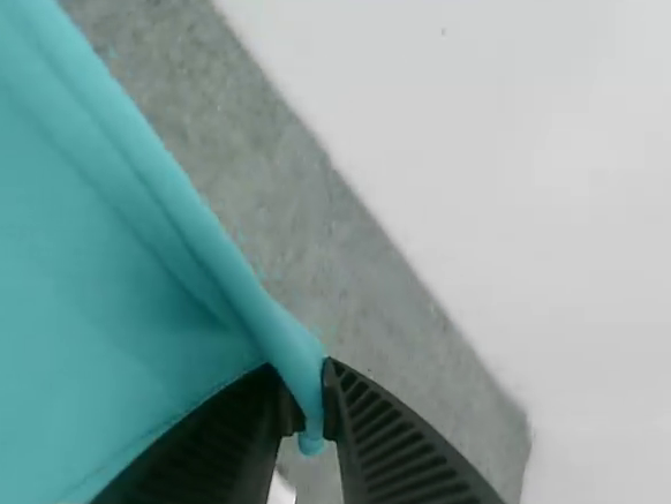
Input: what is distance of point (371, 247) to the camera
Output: The depth is 45.0 cm.
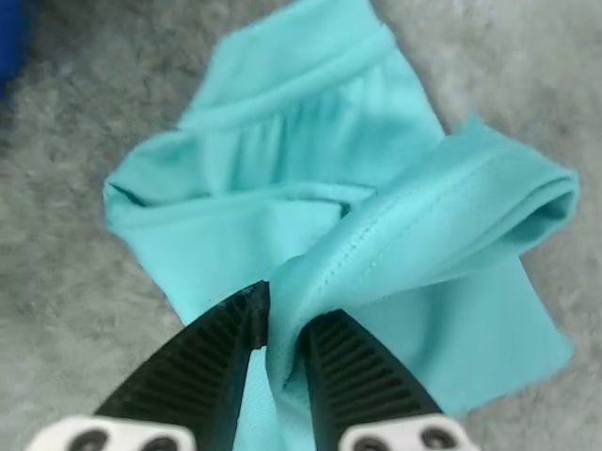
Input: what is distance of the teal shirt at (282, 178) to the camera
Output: The depth is 15.6 cm.
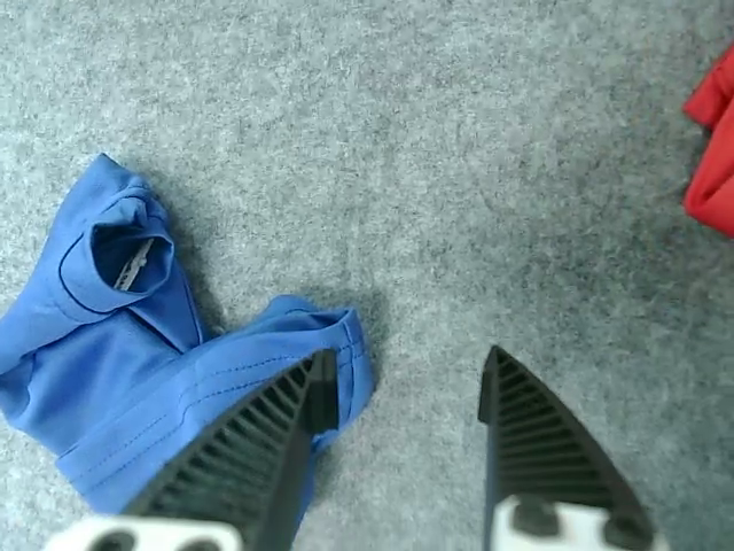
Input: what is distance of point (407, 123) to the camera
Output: The depth is 24.0 cm.
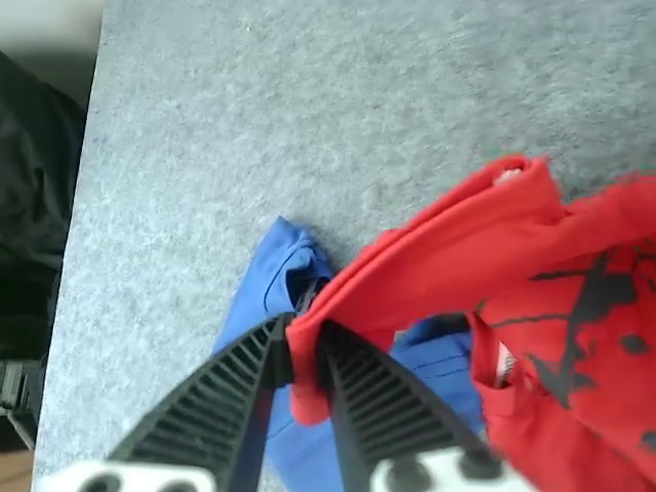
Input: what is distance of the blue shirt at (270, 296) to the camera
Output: The depth is 25.7 cm.
